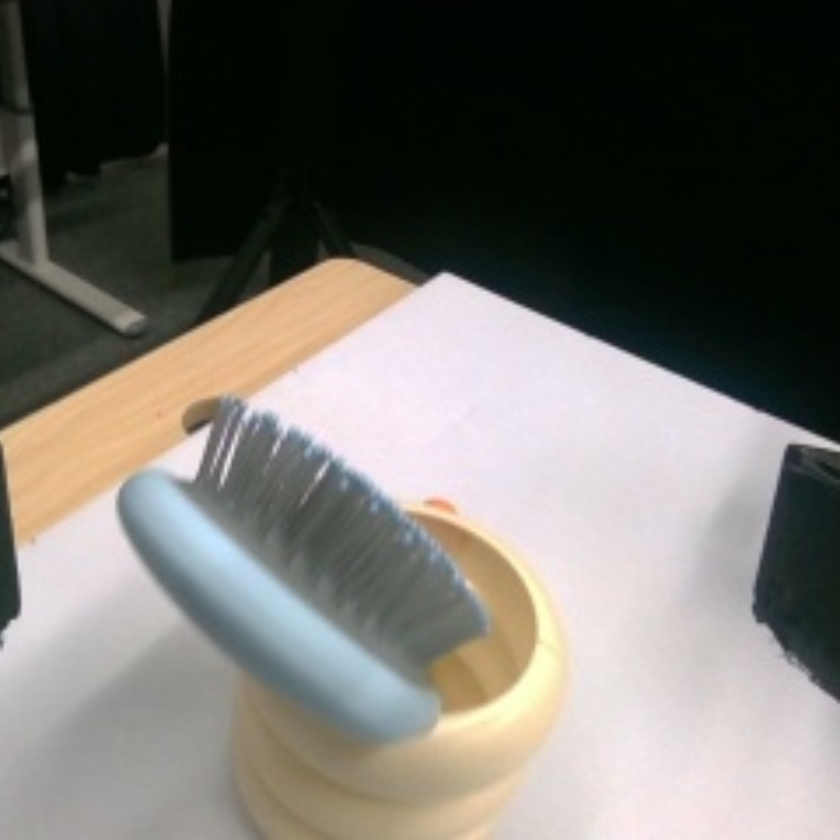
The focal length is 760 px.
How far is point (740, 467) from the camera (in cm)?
46.1
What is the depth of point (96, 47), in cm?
204.3
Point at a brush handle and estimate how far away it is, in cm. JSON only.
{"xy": [271, 628], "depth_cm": 11.5}
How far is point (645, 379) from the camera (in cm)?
52.3
